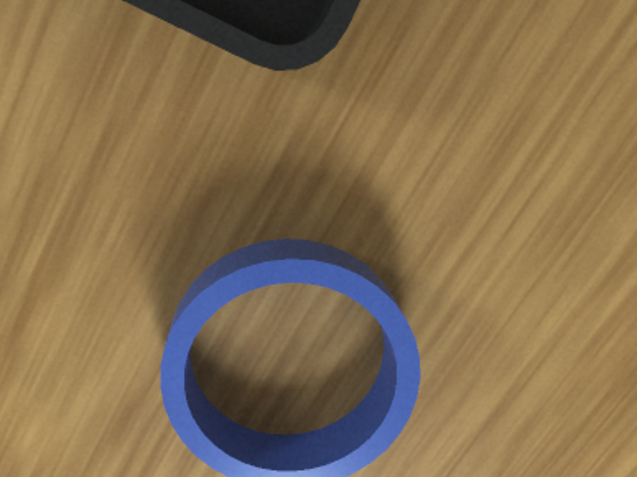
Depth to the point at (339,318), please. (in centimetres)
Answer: Approx. 23.9 cm
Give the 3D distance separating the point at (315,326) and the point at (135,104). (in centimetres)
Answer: Approx. 10.4 cm
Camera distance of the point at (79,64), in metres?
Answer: Approx. 0.204 m
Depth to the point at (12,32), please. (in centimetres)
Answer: Approx. 19.9 cm
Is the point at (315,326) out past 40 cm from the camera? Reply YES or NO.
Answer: NO
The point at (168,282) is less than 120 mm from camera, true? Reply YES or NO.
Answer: NO
